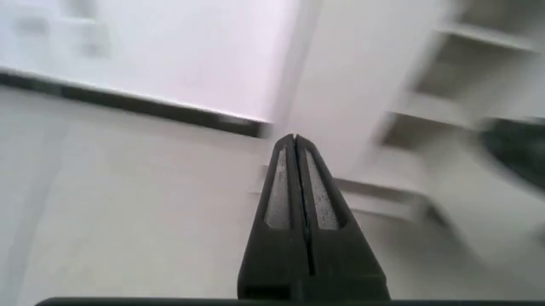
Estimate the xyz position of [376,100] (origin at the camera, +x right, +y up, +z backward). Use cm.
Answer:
(20.7, 11.1, -53.9)

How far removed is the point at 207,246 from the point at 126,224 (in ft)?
0.63

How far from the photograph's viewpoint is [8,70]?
760 mm

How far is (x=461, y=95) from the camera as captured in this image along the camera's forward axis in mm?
637

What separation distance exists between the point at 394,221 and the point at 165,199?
64.7cm

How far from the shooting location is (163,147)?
788 millimetres

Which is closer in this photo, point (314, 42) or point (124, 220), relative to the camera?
point (314, 42)

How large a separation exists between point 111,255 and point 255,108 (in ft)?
1.72

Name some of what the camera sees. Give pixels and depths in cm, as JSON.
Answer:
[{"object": "cabinet", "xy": [374, 76], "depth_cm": 50.4}]

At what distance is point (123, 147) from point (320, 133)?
540mm

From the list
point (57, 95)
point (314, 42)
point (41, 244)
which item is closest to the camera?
point (314, 42)

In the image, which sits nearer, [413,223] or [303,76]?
[303,76]

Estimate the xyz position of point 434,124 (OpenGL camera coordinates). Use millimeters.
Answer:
(426, 85, -713)

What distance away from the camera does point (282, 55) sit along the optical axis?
71.8 centimetres

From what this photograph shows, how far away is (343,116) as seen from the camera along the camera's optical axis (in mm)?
569

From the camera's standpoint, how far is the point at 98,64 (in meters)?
0.74

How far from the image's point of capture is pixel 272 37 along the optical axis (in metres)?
0.69

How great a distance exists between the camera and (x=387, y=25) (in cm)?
44.1
